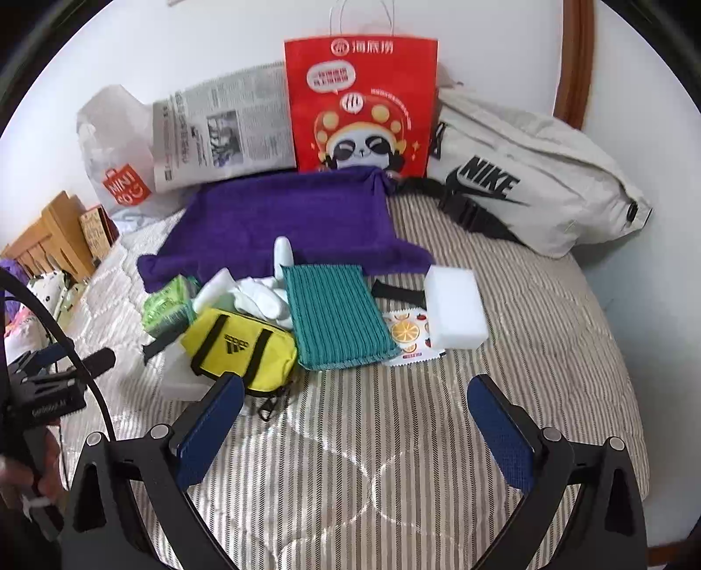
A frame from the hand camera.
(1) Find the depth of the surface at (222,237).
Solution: 14.5 in
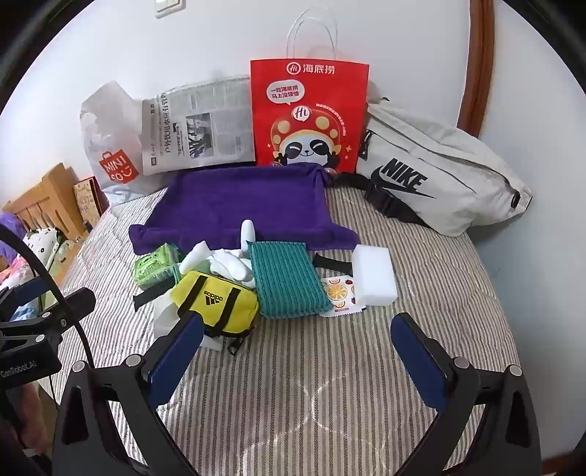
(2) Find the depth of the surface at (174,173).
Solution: 19.4 in
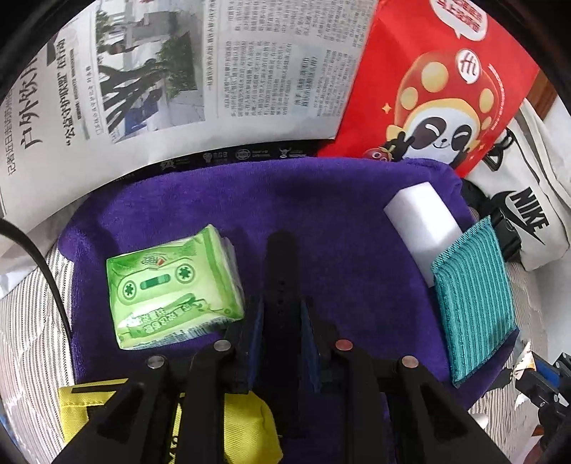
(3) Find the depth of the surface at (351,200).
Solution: 6.5 in
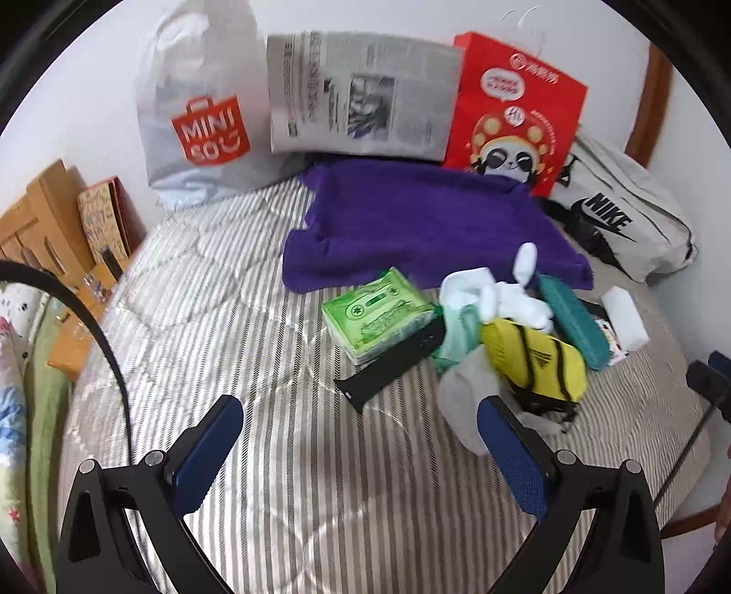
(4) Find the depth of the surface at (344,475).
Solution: 6.6 in
